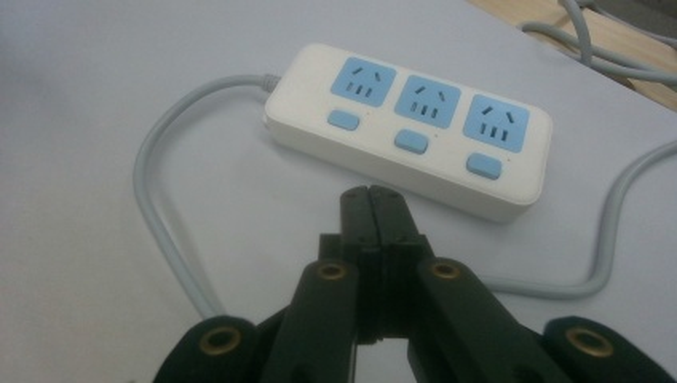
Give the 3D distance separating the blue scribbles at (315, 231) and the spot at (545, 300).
No blue scribbles in view, so I can't say.
So how far away from us is the spot at (235, 131) in this picture?
That's 9 inches.
Where in the image do you see the white power strip, and how far from the camera (in inches)?
(407, 133), 8 inches
